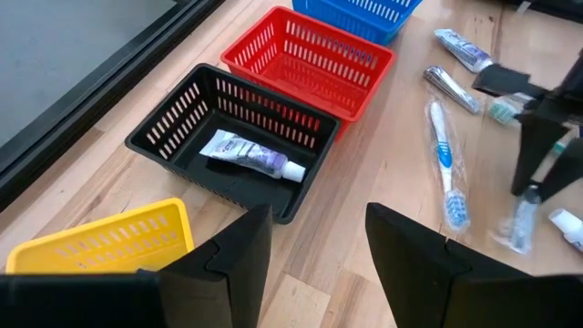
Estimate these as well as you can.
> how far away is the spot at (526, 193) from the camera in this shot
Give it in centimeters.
28.0
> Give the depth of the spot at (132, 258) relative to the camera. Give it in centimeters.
23.6
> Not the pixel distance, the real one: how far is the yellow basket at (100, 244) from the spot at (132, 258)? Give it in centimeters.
2.9
